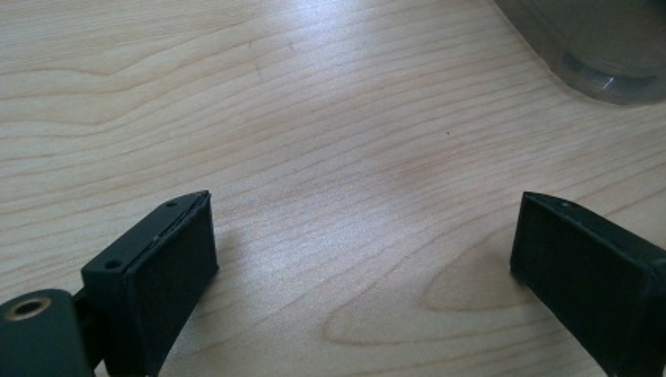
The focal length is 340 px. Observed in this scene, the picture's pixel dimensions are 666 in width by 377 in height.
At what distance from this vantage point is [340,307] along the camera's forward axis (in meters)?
0.095

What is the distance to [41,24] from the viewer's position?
14.8 cm

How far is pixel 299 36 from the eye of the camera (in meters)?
0.144

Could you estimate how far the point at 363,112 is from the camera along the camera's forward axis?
0.126m

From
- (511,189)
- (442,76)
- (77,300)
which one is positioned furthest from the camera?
(442,76)

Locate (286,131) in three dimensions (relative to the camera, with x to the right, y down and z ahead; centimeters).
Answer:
(-1.7, -2.1, 12.2)

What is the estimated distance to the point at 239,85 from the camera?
132 millimetres

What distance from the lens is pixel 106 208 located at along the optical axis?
108mm

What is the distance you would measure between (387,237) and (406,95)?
5.8 centimetres

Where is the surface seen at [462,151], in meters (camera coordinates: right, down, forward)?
(0.045, -0.013, 0.118)

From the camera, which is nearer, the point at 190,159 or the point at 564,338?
the point at 564,338

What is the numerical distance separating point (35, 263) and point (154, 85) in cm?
7.2

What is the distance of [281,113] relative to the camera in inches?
4.95

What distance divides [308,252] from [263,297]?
1.8 centimetres

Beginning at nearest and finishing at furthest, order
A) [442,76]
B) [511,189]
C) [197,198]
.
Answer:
[197,198], [511,189], [442,76]

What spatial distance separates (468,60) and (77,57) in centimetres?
16.0

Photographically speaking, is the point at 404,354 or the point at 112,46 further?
the point at 112,46

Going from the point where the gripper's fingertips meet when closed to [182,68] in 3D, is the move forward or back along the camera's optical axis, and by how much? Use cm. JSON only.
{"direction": "forward", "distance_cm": 2.3}

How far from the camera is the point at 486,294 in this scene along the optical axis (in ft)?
0.315

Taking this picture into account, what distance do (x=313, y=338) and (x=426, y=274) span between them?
0.037m

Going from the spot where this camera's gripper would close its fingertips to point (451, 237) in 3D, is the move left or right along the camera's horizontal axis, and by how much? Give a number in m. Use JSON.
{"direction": "right", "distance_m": 0.027}

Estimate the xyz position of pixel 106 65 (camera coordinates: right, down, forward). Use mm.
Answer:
(-92, -50, 137)

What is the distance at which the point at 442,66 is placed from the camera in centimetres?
13.6

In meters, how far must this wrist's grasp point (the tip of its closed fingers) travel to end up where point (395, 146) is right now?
0.026

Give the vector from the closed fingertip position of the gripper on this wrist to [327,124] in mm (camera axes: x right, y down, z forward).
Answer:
(-12, -31, 10)

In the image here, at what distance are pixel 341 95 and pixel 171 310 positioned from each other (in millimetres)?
92

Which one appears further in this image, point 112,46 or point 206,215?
point 112,46
